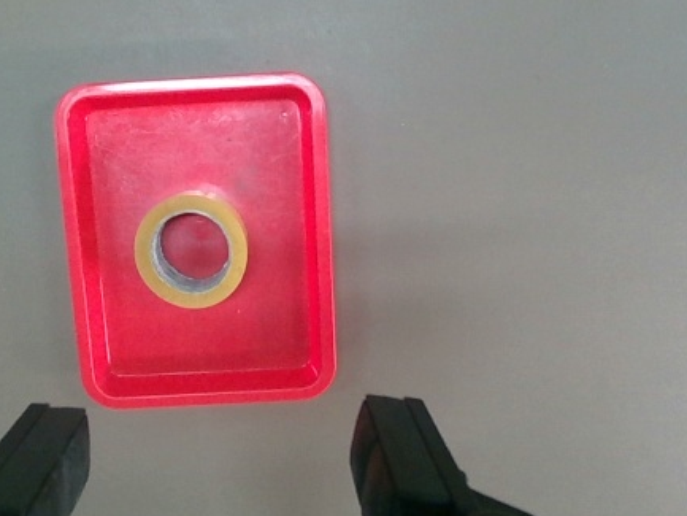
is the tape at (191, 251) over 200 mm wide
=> no
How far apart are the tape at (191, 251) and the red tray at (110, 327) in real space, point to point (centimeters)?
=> 12.1 cm or so.
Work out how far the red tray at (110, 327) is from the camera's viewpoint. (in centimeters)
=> That's 65.6 cm.
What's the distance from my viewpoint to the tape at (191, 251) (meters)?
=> 0.643 m or so.
